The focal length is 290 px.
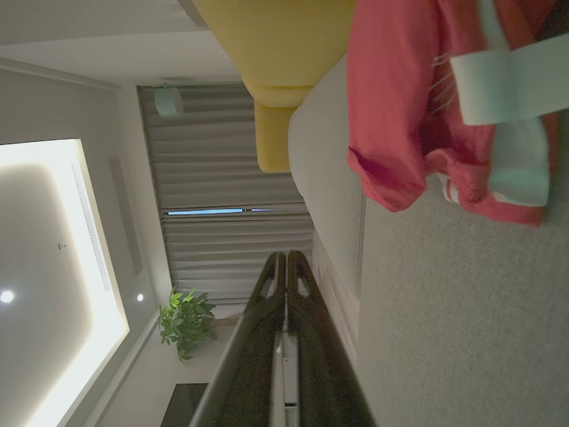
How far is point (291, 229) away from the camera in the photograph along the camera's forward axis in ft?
12.846

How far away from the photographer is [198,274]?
160.25 inches

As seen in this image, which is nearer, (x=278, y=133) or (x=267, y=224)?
(x=278, y=133)

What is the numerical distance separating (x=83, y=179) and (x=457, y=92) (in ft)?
10.855

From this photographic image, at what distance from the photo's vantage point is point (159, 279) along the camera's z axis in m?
4.006

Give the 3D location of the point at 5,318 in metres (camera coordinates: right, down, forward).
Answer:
(-1.987, 0.742, 1.942)

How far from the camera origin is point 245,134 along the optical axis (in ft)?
11.773

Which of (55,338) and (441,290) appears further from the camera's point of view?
(55,338)

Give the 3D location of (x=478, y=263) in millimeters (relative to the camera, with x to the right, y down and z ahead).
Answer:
(111, 28, 164)

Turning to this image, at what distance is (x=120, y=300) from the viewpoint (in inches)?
127.15

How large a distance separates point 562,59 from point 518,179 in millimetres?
43

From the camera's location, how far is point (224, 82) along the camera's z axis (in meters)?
3.412

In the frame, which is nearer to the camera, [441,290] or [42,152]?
[441,290]

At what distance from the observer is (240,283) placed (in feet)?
13.498

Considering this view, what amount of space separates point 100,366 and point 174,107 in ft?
8.988

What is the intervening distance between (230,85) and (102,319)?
2952mm

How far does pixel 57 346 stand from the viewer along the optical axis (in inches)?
94.02
